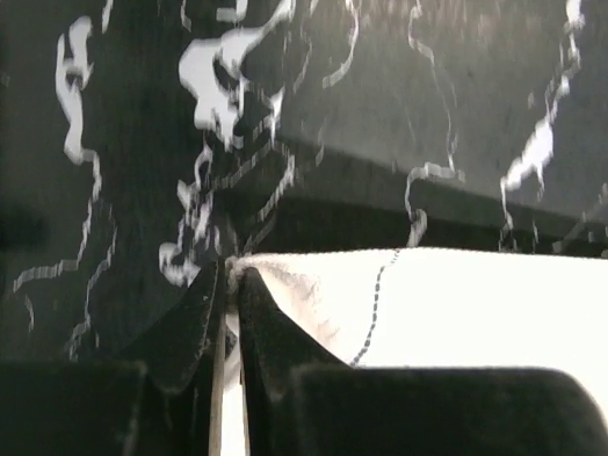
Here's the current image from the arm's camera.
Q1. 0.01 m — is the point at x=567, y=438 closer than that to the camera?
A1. no

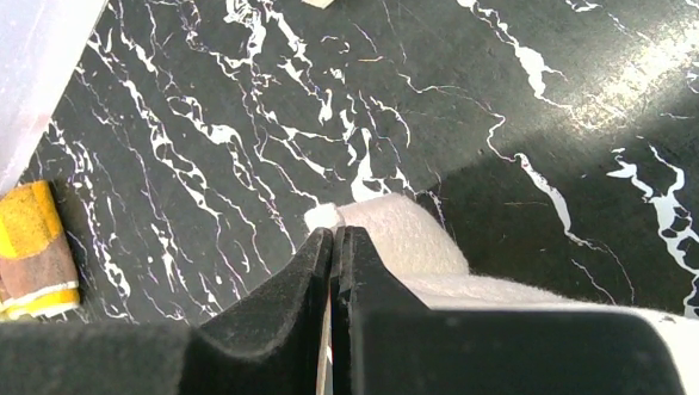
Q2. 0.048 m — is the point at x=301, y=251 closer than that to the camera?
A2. no

